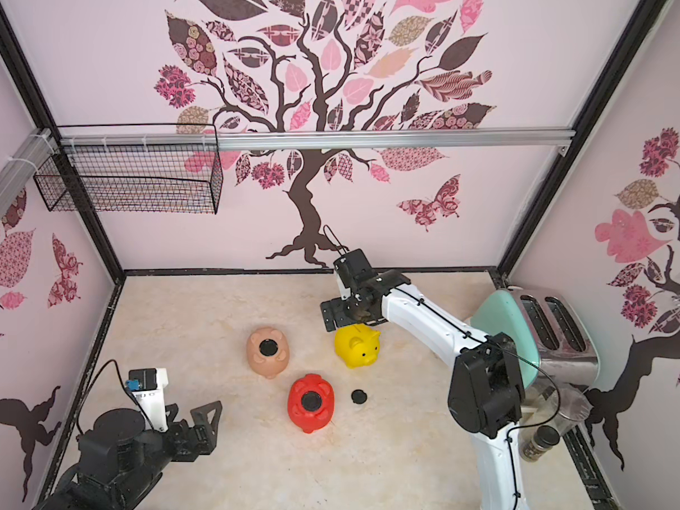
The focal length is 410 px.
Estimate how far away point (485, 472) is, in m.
0.630
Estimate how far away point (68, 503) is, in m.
0.457
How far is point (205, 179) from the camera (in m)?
0.819
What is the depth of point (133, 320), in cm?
111.3
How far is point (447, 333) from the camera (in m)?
0.603
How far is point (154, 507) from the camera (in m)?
0.820
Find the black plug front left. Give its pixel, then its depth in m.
(268, 347), 0.951 m
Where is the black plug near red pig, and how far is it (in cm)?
(311, 400), 86.6 cm
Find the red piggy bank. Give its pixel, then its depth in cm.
(311, 400), 86.6 cm
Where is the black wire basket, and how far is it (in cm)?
(176, 181), 82.5 cm
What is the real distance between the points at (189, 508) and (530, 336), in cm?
78.2
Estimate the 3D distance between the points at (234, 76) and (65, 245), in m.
0.566
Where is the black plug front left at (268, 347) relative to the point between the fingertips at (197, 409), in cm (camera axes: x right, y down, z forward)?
9.9, -7.9, 26.8
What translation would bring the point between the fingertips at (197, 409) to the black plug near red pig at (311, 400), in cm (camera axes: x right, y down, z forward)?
19.6, 2.6, 18.3
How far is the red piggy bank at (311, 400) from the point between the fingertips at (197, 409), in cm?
27.0
